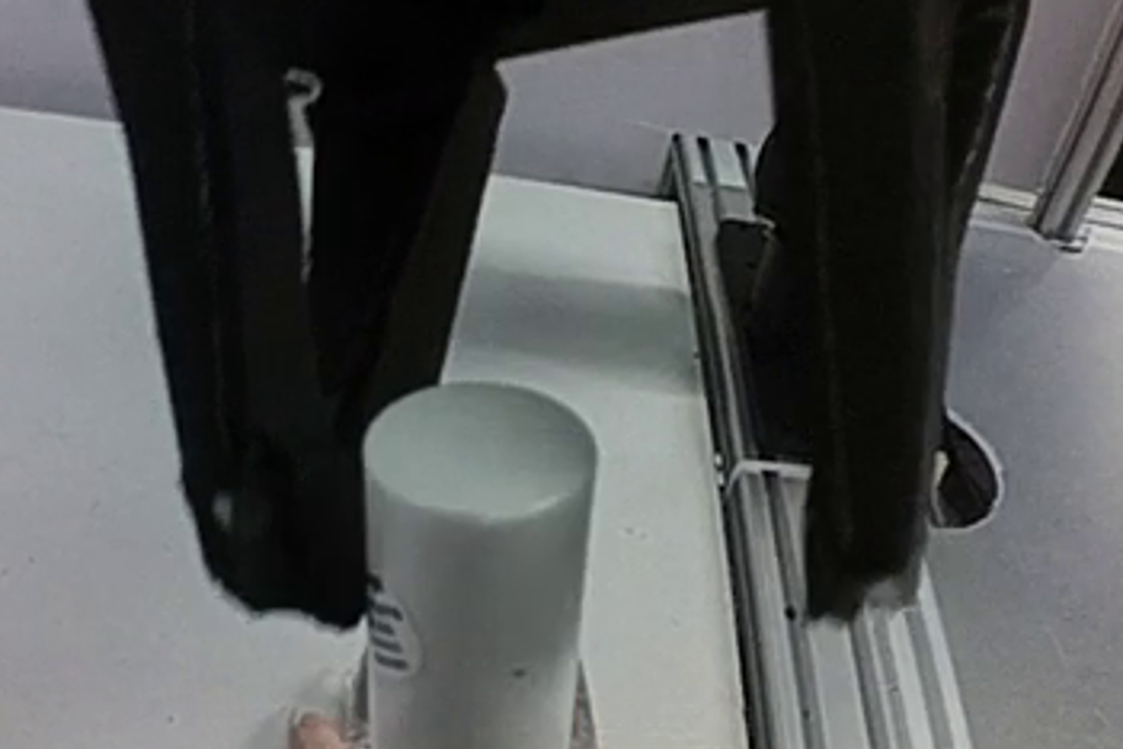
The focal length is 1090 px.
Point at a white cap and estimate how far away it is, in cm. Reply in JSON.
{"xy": [481, 468], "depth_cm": 6.7}
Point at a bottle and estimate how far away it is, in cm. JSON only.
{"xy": [475, 740], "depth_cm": 7.1}
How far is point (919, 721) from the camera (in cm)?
40.8
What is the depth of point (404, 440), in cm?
7.0
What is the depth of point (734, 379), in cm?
57.8
